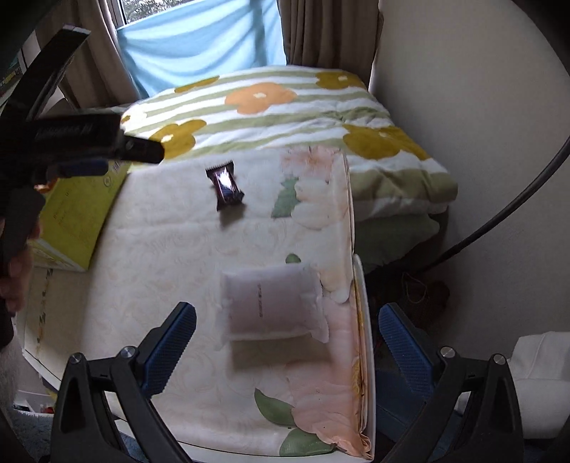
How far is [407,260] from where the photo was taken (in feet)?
2.063

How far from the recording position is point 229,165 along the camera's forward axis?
10.96 inches

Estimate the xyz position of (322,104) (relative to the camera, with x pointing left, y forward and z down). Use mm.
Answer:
(-136, 676, -509)

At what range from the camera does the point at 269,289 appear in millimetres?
180

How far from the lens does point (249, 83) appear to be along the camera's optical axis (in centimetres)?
78.2

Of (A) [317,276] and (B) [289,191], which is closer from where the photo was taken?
(A) [317,276]

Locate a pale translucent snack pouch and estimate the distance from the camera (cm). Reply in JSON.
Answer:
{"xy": [270, 306], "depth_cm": 17.4}

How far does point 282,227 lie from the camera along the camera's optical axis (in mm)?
245

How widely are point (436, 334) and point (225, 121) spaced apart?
107.8cm

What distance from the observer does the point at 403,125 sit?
2.514 ft

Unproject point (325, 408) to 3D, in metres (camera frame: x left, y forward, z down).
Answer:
(-0.037, 0.156, 0.152)

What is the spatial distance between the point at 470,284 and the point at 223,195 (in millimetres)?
707

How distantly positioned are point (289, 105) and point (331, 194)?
60.7cm

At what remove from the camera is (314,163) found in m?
0.289

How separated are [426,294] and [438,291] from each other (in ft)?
0.214

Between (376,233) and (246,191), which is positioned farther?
(376,233)

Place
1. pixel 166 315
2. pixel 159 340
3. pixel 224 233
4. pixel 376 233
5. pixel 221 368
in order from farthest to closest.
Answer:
pixel 376 233, pixel 224 233, pixel 166 315, pixel 221 368, pixel 159 340

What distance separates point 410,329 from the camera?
0.079m
